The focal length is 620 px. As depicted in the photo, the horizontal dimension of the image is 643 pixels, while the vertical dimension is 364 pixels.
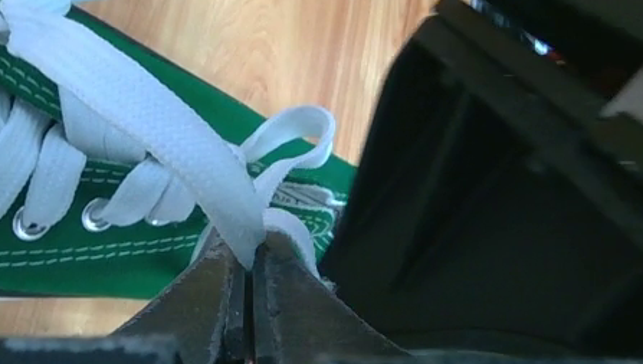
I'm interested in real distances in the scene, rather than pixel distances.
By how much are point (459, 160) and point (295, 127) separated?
7.3 centimetres

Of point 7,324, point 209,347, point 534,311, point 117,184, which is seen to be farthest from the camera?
point 7,324

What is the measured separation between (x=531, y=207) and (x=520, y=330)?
1.9 centimetres

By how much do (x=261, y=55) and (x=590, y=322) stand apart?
0.21m

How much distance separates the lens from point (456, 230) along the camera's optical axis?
115mm

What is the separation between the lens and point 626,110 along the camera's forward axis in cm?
7.5

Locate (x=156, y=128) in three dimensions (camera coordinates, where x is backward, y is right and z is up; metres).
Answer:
(-0.101, -0.028, 0.009)

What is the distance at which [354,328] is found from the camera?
8.5 cm

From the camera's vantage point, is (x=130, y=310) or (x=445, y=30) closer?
(x=445, y=30)

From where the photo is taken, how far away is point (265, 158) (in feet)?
0.62

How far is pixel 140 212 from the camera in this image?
15.0 cm

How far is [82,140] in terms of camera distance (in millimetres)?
143

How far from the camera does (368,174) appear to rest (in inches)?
5.39

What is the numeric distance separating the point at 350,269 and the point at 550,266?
0.05 meters

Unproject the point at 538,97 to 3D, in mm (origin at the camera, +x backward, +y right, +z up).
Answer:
(-91, 30, 12)

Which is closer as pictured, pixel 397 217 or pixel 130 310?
pixel 397 217

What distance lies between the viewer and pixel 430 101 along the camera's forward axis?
4.95 inches

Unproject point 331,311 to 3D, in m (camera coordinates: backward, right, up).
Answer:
(-0.091, 0.001, -0.019)

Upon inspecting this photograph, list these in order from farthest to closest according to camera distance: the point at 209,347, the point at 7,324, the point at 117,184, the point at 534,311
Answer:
the point at 7,324, the point at 117,184, the point at 534,311, the point at 209,347

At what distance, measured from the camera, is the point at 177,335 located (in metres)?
0.08

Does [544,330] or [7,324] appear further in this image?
[7,324]

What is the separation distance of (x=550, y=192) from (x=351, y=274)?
52 millimetres

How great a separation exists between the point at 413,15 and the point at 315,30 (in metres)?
0.10
